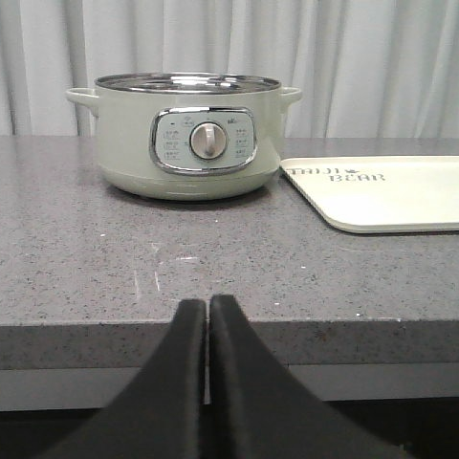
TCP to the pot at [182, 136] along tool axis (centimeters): 40.1
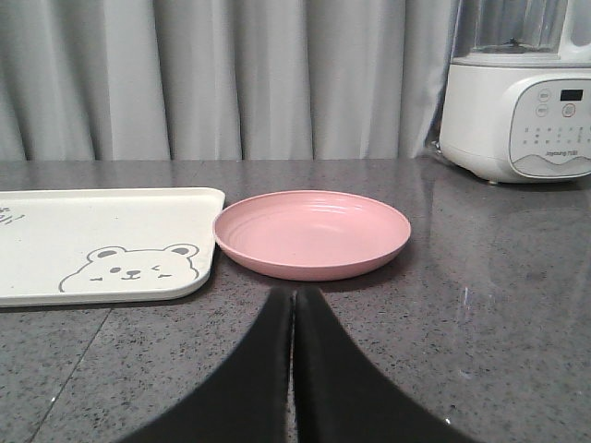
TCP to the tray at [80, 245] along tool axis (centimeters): 32.1
